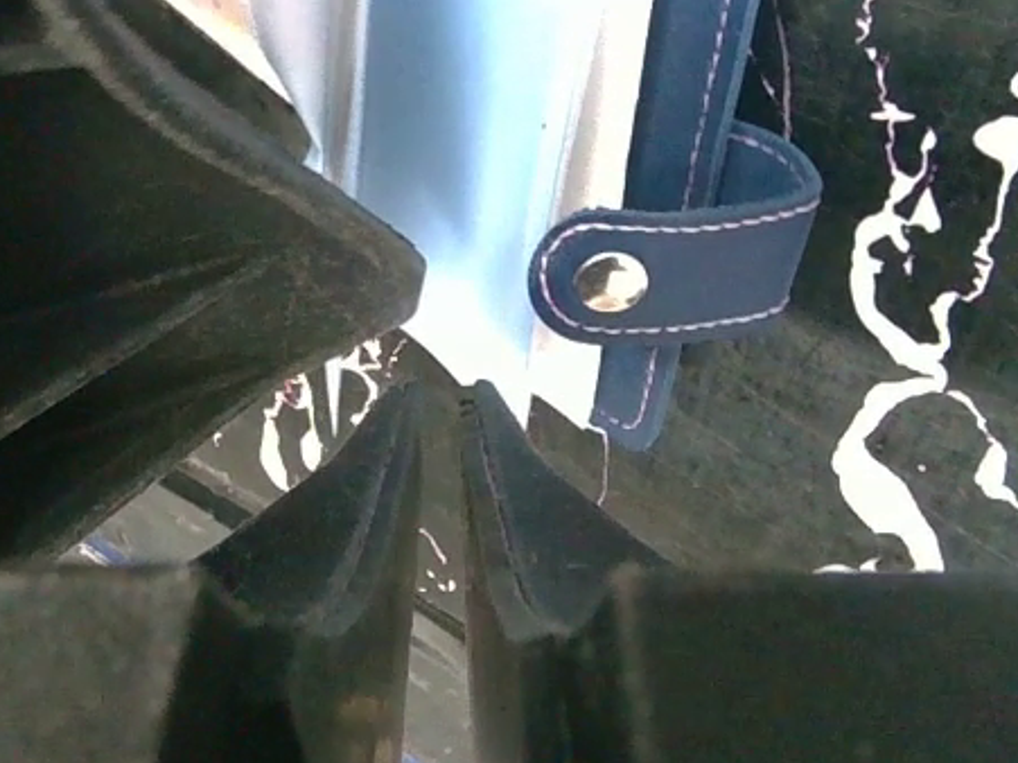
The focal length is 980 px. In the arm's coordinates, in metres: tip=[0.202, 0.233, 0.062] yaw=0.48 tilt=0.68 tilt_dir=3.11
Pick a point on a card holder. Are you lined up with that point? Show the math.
Card holder: at (655, 274)
Spot straight below the gripper: (522, 318)
Error right in the picture ≈ 0.027 m
Error up in the picture ≈ 0.026 m
Picture right, in the arm's axes = (cos(yaw), sin(yaw)) = (cos(0.48), sin(0.48)) = (0.887, 0.462)
Picture up, in the arm's axes = (-sin(yaw), cos(yaw)) = (-0.462, 0.887)
Move = error right · picture right + error up · picture up = 0.027 · (0.887, 0.462) + 0.026 · (-0.462, 0.887) = (0.012, 0.036) m
Target = tip + move = (0.202, 0.233) + (0.012, 0.036) = (0.214, 0.269) m
Length of the move = √(0.012² + 0.036²) = 0.038 m
Lined up (within 0.02 m)? 0.038 ≥ 0.02, so no
